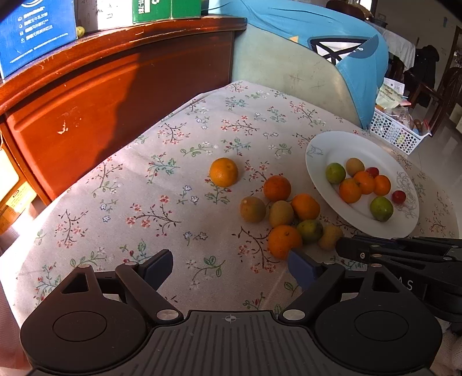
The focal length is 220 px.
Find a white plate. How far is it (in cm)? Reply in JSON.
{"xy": [328, 148], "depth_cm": 30.5}
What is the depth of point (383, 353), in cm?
3.5
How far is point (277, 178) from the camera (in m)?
0.239
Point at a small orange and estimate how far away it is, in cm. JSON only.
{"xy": [284, 238], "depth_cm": 19.1}
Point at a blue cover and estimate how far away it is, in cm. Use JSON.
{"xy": [288, 18], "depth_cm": 30.1}
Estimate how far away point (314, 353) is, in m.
0.042
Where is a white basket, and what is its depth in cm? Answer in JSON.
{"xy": [385, 128], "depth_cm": 98.6}
